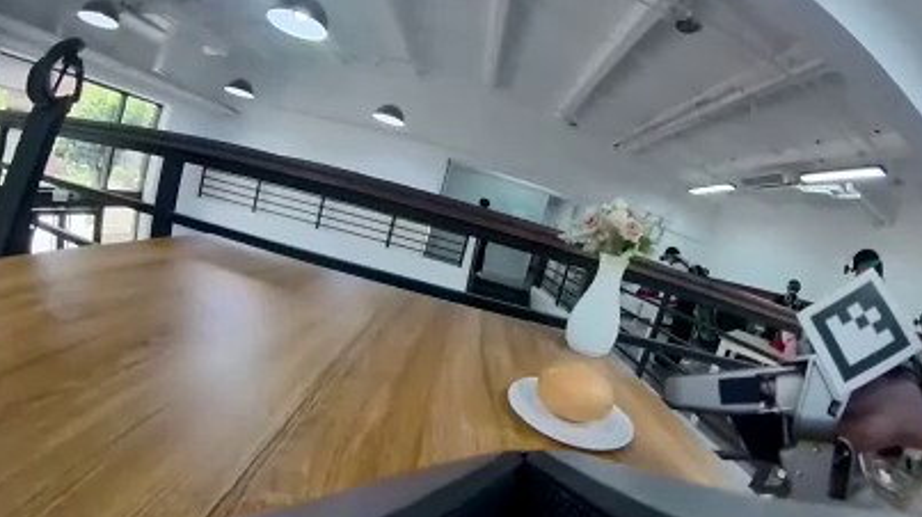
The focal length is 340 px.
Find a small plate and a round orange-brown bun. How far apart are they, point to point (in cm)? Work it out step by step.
Small plate: pixel (611, 433), depth ~ 36.4 cm
Round orange-brown bun: pixel (577, 392), depth ~ 35.8 cm
Gap in the image plane ~ 6.9 cm
Depth gap = 36.4 - 35.8 = 0.6 cm
Total distance = sqrt(gap in the image plane**2 + depth gap**2) = sqrt(6.9**2 + 0.6**2) = 6.9 cm
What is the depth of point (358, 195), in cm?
80.2
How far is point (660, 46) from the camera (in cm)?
320.6
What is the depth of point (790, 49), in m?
2.24
